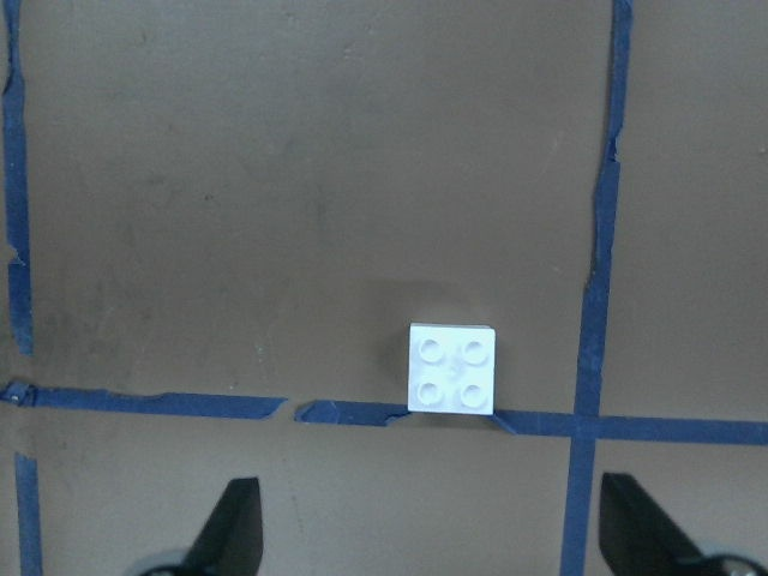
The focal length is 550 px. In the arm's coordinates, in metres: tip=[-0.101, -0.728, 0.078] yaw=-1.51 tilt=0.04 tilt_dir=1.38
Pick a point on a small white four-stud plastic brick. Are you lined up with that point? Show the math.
Small white four-stud plastic brick: pixel (451, 359)
Where the gripper would land: (423, 416)
Gap right in the picture ≈ 0.011 m
Gap up in the picture ≈ 0.027 m
Picture right, in the arm's axes = (cos(yaw), sin(yaw)) = (cos(-1.51), sin(-1.51)) = (0.061, -0.998)
Picture up, in the arm's axes = (-sin(yaw), cos(yaw)) = (0.998, 0.061)
Move = gap right * picture right + gap up * picture up = 0.011 * (0.061, -0.998) + 0.027 * (0.998, 0.061) = (0.028, -0.009) m
Target = tip + move = (-0.101, -0.728) + (0.028, -0.009) = (-0.073, -0.737) m
Length of the move = sqrt(0.028^2 + (-0.009)^2) = 0.029 m
Lined up (within 0.02 m)? 0.029 >= 0.02, so no
